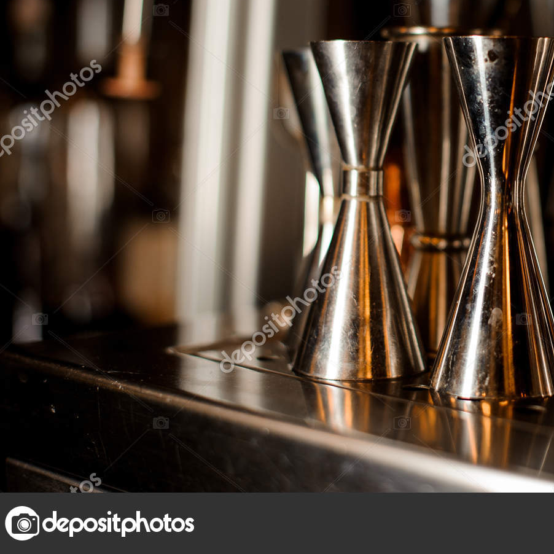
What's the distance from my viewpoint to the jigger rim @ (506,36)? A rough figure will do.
It's roughly 18 inches from the lens.

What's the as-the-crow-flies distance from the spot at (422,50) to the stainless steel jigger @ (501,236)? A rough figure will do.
Around 4 inches.

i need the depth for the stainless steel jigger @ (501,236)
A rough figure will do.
Depth: 19 inches.

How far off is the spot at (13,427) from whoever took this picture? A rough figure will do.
20 inches.

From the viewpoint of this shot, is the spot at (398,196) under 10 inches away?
no

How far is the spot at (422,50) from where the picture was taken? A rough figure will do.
The camera is 21 inches from the spot at (422,50).

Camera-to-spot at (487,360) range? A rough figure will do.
Looks like 18 inches.

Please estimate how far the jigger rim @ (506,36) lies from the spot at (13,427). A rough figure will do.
It's about 9 inches.

